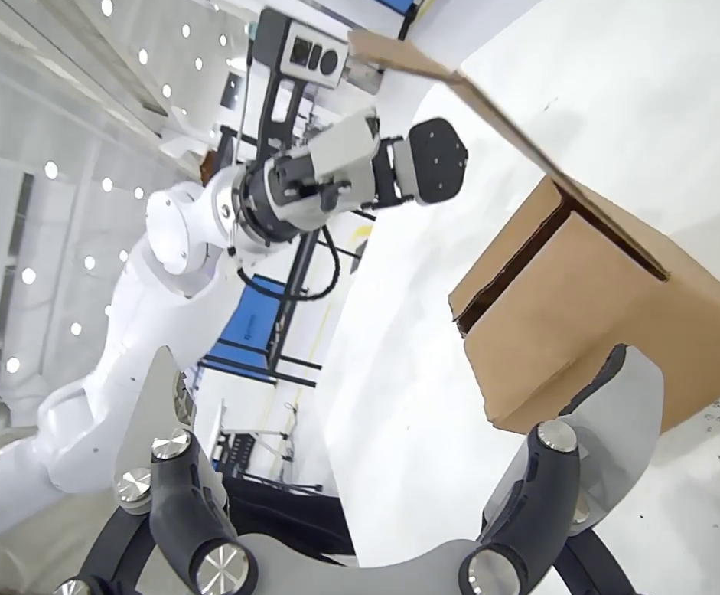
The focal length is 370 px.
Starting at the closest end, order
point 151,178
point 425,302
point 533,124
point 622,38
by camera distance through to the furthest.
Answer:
point 622,38 → point 533,124 → point 425,302 → point 151,178

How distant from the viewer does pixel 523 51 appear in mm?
370

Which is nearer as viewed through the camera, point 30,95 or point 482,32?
point 482,32

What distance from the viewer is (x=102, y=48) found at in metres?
3.65

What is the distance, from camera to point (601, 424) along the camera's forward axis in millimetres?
72

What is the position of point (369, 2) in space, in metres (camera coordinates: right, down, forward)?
(0.062, -2.600, 3.300)

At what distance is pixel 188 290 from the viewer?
1.139 feet

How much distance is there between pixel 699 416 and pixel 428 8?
151.23 inches

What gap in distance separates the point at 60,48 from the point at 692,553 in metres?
4.94

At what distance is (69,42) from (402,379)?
4766 mm

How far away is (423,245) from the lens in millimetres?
460

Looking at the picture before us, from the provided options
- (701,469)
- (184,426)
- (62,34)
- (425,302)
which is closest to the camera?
(184,426)

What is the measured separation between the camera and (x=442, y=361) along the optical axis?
339 millimetres

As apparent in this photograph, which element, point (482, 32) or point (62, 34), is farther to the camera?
point (62, 34)

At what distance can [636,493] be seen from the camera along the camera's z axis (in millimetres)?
150

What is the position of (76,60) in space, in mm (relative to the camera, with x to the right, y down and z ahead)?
(-2734, -2266, 3545)

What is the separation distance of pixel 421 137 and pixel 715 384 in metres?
0.22

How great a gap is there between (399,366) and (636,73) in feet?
1.07

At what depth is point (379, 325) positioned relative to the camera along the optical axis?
1.682ft

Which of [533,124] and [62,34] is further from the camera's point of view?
[62,34]

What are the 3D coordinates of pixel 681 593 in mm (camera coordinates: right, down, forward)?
(125, 114, 120)

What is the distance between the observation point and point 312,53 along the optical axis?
263 mm

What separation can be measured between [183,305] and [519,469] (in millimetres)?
335
